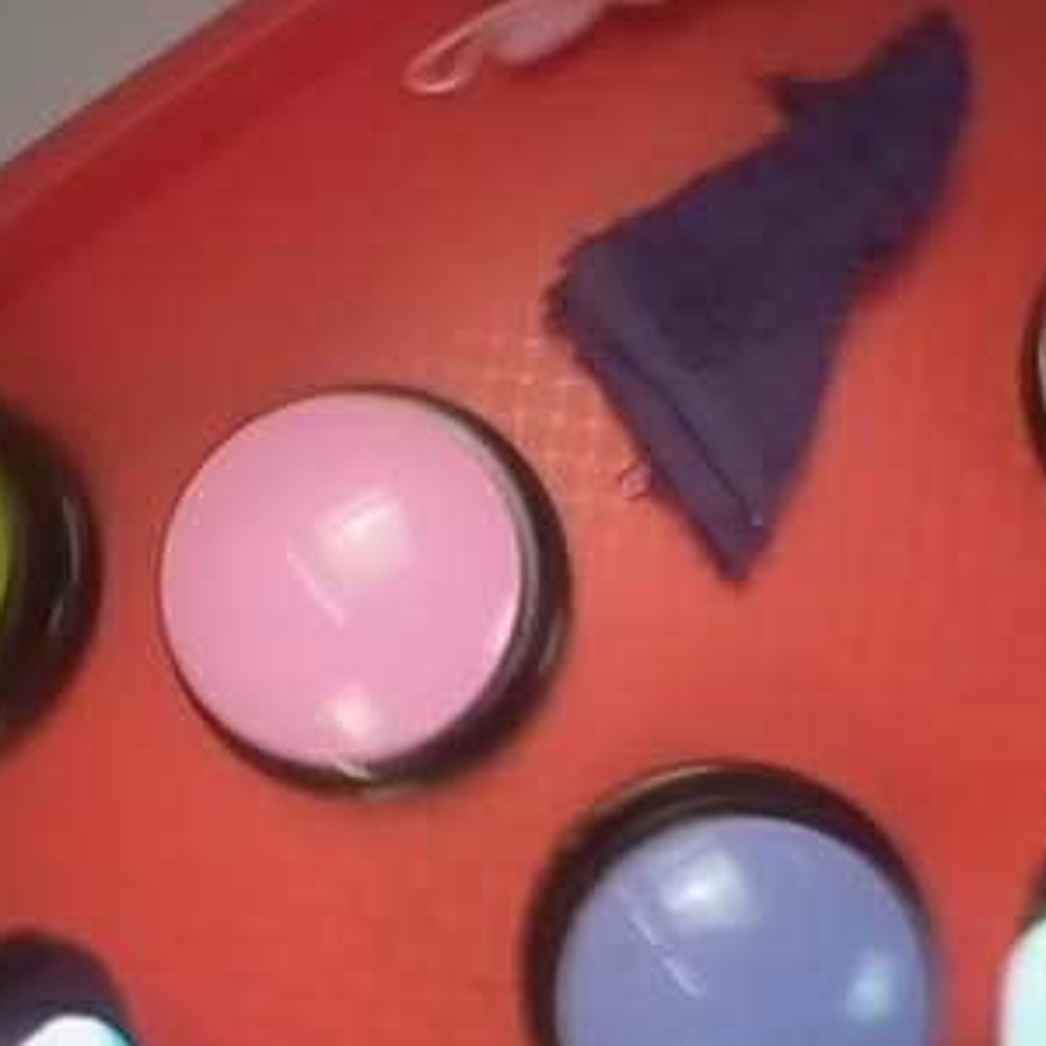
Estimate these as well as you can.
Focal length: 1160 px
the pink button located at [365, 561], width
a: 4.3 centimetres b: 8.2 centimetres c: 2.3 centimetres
b
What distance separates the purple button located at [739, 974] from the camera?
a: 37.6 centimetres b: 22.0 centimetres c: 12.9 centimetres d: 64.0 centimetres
b
